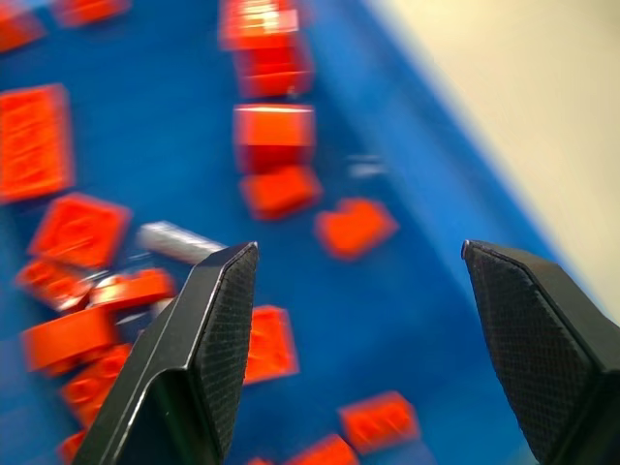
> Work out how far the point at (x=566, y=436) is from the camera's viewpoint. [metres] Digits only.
0.062
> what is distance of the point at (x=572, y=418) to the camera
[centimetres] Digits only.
6.0
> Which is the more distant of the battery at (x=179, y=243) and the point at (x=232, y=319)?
battery at (x=179, y=243)
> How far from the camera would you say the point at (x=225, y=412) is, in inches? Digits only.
2.8
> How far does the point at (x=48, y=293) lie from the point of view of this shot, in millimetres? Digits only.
166
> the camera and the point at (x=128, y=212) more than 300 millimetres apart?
no
